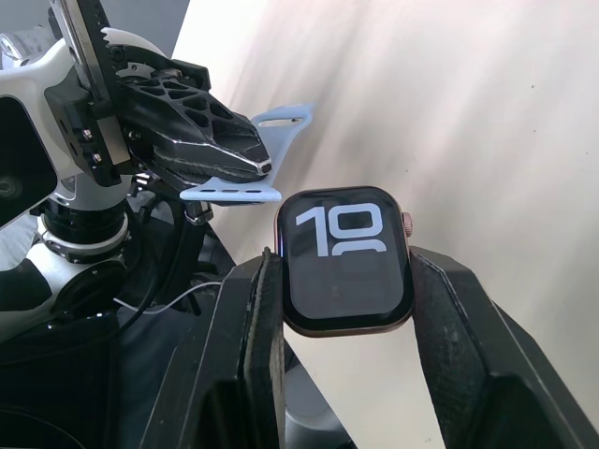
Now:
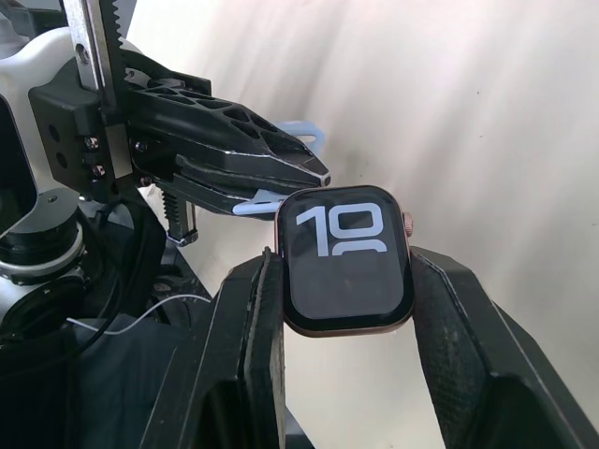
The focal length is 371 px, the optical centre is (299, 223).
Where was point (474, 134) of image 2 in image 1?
[514, 129]
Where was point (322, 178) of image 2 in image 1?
moved
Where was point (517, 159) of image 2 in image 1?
[559, 154]
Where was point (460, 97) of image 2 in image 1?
[501, 92]
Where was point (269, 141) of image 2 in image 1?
moved
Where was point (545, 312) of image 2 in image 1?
[585, 311]
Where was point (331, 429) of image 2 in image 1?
[358, 422]
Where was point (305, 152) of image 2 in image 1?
moved
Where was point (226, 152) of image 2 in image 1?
moved
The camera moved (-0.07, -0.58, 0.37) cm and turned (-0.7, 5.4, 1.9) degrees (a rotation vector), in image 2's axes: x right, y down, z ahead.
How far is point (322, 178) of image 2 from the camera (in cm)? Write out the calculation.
Match in image 1: it moved, so can't triangulate
Estimated depth ~ 11.1 cm
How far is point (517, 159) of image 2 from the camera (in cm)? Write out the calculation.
Match in image 1: (559, 154)
Lens distortion: small
Corrected for the turn = (559, 154) rotated by (0.7, -5.4, -1.9) degrees = (508, 146)
Shift in y = 146 - 159 = -13 px
Pixels from centre = 146 - 223 = -77 px
Depth = (focal length * move down - pixels from centre * move ahead) / shift = (371 * (-0.58) - (-77) * 0.37) / (-13) = (-215.18 - (-28.49)) / (-13) = -186.69 / (-13) = 14.4 cm
